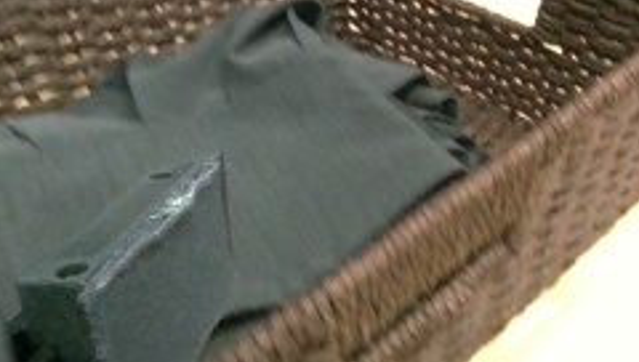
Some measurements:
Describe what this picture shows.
A dark grey-green cloth lies crumpled in a brown woven basket, with a dark gripper finger with a worn edge in the lower left.

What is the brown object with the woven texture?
It is a wicker-style basket.

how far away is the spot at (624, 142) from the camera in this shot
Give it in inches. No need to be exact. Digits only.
9

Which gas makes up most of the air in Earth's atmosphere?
Nitrogen

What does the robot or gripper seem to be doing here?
It seems to be putting something into a container or taking something out of it.

